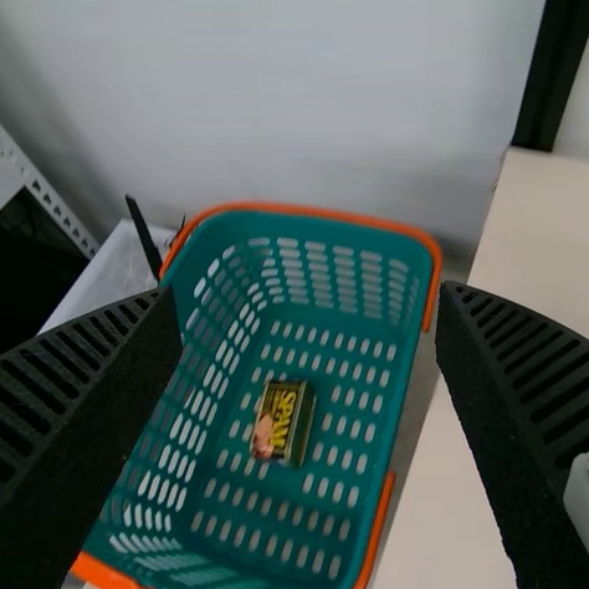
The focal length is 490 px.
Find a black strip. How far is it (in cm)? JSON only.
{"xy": [566, 25], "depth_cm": 39.0}
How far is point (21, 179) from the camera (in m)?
0.843
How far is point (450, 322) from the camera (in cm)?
12.3
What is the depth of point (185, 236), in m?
0.534
